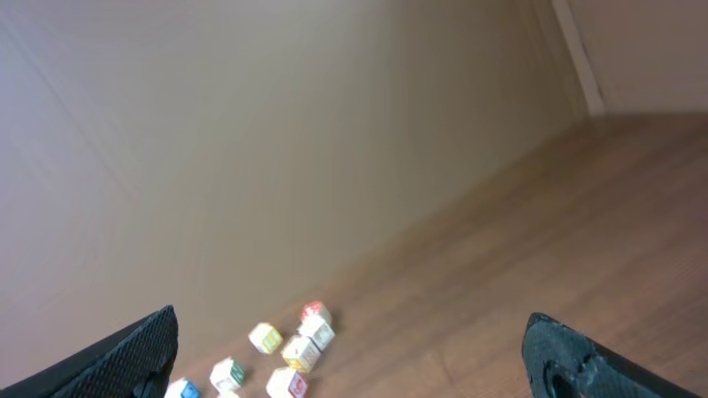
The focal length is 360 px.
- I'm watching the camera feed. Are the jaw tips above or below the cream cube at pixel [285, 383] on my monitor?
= above
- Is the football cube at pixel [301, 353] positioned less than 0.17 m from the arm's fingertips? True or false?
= false
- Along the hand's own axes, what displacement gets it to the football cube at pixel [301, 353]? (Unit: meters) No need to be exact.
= left by 0.06, down by 0.29 and forward by 0.25
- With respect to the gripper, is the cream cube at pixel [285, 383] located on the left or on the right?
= left
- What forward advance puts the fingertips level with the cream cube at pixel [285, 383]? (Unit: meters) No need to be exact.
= 0.21
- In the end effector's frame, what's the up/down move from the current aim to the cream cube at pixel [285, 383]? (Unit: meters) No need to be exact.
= down by 0.29
